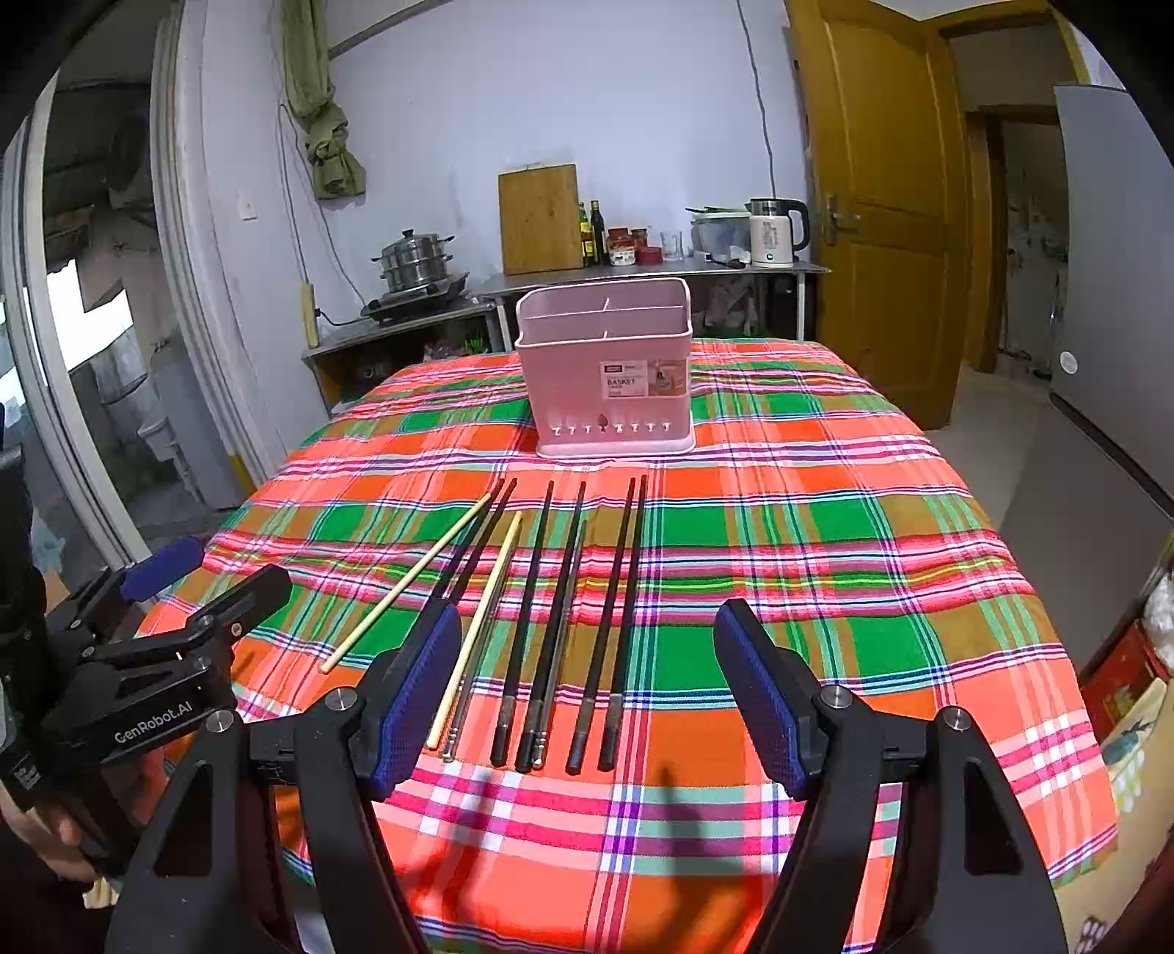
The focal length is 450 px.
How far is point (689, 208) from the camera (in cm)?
138.7
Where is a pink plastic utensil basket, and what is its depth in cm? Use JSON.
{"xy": [601, 349], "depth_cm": 35.0}
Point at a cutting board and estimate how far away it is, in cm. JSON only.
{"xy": [536, 200], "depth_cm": 148.6}
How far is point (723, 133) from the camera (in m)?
1.324
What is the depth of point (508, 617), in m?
0.266
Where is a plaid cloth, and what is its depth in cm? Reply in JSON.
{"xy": [813, 505], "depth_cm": 30.2}
